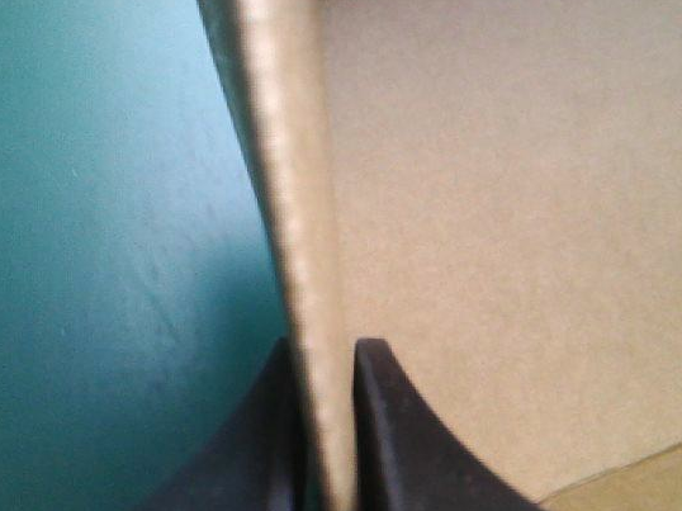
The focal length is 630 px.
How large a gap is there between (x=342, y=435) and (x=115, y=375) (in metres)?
0.20

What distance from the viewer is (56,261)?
0.898 feet

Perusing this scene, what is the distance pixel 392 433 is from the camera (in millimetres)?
85

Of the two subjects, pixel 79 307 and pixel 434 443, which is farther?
pixel 79 307

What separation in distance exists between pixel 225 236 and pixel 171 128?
0.06 m

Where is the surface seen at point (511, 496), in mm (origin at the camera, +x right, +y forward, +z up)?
(19, 71, -26)

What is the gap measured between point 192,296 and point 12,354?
0.245ft

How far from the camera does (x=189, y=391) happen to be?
27.2cm

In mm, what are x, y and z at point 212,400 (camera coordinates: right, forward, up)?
(-55, 273, -62)

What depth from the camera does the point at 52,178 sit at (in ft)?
0.93

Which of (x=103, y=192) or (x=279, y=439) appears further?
(x=103, y=192)

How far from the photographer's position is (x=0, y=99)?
0.29 m

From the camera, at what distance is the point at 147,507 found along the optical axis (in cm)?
6.7

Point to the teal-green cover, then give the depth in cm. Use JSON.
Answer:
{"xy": [186, 329], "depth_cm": 27.8}

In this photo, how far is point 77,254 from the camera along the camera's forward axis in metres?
0.28

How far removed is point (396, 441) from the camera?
0.272 ft
